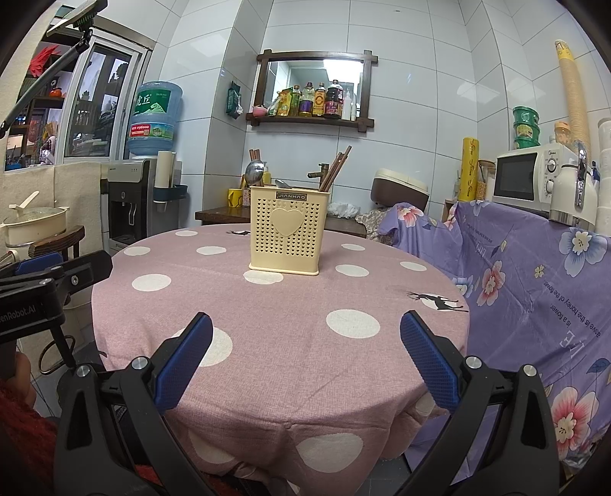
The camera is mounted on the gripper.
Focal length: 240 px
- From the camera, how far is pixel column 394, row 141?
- 121.0 cm
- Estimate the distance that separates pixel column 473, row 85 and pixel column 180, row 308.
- 185.7 cm
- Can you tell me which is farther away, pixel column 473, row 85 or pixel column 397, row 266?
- Pixel column 473, row 85
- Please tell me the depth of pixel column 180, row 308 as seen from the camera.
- 27.0 cm
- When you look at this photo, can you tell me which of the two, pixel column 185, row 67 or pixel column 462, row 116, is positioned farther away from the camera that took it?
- Pixel column 462, row 116
